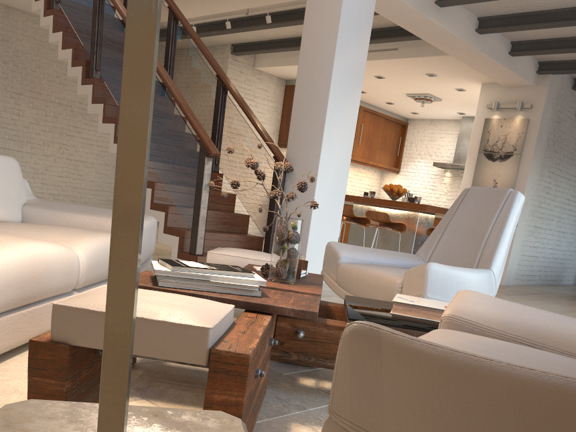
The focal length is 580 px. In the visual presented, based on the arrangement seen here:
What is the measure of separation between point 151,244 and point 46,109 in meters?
6.88

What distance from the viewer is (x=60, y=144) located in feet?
32.4

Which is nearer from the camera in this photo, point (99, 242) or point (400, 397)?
point (400, 397)

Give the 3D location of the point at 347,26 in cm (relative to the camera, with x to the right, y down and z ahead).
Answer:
(53, -163, 562)

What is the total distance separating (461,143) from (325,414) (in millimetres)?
10606

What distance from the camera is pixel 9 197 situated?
11.0ft

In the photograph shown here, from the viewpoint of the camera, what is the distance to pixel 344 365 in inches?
40.9

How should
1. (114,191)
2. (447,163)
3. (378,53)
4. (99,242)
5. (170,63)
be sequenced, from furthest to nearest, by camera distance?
1. (447,163)
2. (378,53)
3. (170,63)
4. (99,242)
5. (114,191)

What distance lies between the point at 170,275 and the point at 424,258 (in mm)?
2284

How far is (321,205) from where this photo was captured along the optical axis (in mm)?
5659

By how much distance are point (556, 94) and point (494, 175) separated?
1.32 meters

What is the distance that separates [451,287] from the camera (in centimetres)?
301

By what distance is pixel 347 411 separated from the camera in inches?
40.3

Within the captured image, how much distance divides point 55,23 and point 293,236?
5.80 meters

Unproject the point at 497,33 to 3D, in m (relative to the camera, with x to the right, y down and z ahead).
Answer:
(2.52, -2.13, 7.55)

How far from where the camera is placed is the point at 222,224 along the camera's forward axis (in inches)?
233

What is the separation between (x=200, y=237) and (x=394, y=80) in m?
5.73

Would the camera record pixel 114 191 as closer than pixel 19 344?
Yes

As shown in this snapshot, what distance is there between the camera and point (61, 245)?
2528mm

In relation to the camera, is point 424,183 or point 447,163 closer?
point 447,163

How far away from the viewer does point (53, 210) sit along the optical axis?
3.51m

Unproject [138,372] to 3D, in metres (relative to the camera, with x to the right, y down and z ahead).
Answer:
(-0.59, 0.60, 2.23)

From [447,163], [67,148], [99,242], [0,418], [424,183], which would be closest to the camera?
[0,418]
